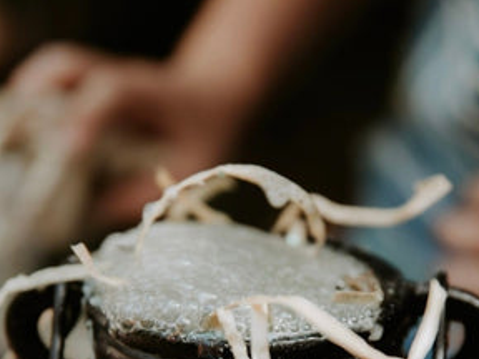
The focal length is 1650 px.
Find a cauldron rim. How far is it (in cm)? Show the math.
Pixel: (278, 346)
Edges: (118, 349), (418, 293)
Span in pixels = sqrt((418 - 118)**2 + (349 - 293)**2) = 305 px
Physical span ~ 8.6 cm
Depth = focal length * physical span / span in pixels = 1650 * 8.6 / 305 = 46.5 cm
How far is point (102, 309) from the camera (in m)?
0.483
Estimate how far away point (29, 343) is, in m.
0.528
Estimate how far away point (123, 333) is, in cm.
47.1
